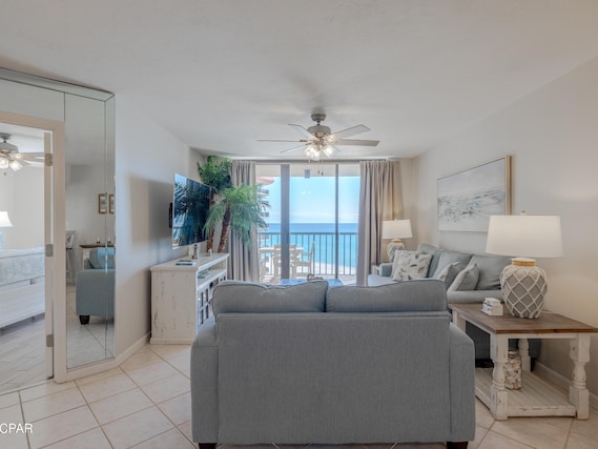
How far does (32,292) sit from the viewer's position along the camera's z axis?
3.66m

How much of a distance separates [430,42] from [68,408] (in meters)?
3.37

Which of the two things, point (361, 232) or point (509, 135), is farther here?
point (361, 232)

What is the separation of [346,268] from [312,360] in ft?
16.3

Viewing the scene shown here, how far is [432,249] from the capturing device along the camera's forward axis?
13.8ft

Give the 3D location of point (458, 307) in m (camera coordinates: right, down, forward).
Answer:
(1.27, 0.66, 2.45)

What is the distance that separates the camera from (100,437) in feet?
5.75

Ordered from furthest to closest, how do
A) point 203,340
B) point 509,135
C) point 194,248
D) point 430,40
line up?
1. point 194,248
2. point 509,135
3. point 430,40
4. point 203,340

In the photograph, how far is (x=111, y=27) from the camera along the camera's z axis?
1716 mm

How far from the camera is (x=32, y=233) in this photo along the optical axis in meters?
5.12

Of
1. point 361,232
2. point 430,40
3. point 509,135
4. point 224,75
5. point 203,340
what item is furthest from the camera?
point 361,232

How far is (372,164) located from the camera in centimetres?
530

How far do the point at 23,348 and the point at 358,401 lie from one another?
11.1 ft

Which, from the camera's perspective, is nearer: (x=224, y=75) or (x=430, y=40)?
(x=430, y=40)

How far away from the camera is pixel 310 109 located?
3031mm

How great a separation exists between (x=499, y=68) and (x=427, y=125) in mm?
1351

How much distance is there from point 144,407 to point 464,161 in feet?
13.5

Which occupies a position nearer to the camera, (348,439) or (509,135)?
(348,439)

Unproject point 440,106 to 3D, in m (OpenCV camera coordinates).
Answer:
(1.39, -1.15, 3.00)

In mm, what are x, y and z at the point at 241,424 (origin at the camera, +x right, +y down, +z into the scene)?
(-301, 1034, 1563)

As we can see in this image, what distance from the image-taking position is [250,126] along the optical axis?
355 centimetres

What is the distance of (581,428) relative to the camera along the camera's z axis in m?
1.89

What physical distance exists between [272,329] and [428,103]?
2561 mm
